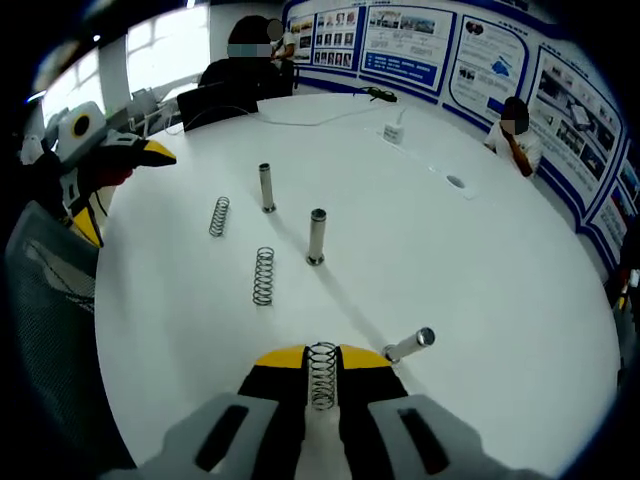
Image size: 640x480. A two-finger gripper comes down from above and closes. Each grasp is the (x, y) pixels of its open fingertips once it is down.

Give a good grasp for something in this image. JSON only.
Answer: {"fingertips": [[304, 256], [330, 228]]}

